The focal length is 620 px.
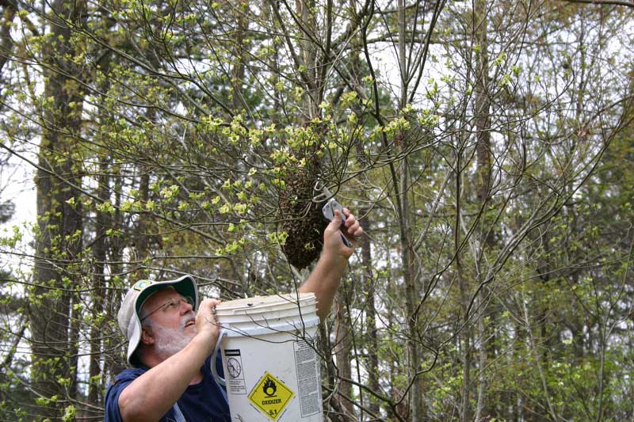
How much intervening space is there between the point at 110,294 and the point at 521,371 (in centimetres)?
565

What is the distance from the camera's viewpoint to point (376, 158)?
322 centimetres

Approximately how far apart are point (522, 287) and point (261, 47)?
4.03 metres

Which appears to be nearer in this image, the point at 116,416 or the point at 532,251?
the point at 116,416

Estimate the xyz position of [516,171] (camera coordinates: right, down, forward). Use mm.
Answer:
(1417, -282, 4387)

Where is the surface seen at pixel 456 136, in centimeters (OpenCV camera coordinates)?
(89, -48, 395)

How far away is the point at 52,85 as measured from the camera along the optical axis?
9945 mm

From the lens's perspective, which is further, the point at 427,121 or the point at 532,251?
the point at 532,251

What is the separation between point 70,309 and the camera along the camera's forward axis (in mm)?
5461

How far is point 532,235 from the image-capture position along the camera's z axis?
8.23m

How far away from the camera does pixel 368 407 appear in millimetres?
8094

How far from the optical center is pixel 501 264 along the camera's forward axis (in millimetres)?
4027

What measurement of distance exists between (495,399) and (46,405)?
716 centimetres

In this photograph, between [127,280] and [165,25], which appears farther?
[127,280]

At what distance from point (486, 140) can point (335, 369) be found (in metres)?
2.12

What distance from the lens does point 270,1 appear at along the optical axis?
3.92 metres

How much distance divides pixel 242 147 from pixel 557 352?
9.48 m

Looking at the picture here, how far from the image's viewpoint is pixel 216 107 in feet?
18.2

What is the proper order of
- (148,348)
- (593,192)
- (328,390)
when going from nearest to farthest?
1. (148,348)
2. (328,390)
3. (593,192)

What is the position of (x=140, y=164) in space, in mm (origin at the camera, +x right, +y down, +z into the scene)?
(-1188, -315, 4156)

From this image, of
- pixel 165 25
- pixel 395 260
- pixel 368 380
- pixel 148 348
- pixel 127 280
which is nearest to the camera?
pixel 148 348

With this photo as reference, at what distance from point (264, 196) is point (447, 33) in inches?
79.9

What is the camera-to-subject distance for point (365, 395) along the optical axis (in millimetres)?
7812
